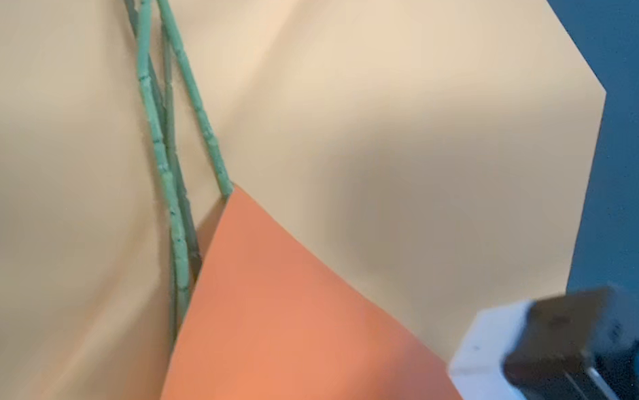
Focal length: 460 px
Question: Which is nearer in depth, pixel (342, 345) or pixel (16, 373)?
Answer: Pixel (16, 373)

Question: Depth to pixel (15, 95), please.
Answer: Around 5.8 inches

Question: camera-to-pixel (301, 94) minus camera-to-pixel (150, 320)?
Answer: Around 2.4 inches

Question: Could you estimate how far pixel (158, 129) is from the camera?
Answer: Around 6.9 inches

Question: If I'm looking through this camera, how far away is pixel (207, 175)?
Answer: Around 7.4 inches

Question: What's the distance between pixel (150, 320) and pixel (207, 175)?
Answer: Around 2.4 inches

